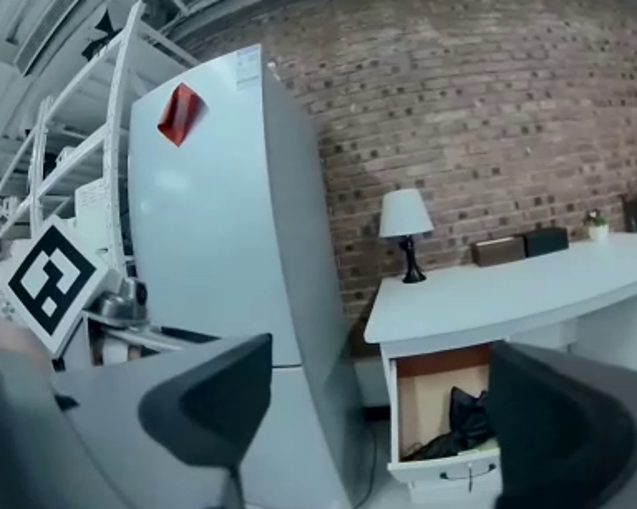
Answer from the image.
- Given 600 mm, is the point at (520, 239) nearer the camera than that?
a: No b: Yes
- a
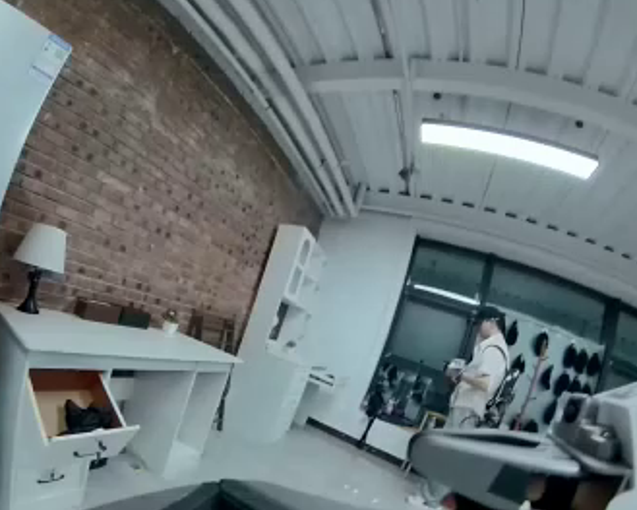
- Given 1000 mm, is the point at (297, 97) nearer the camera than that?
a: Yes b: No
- b
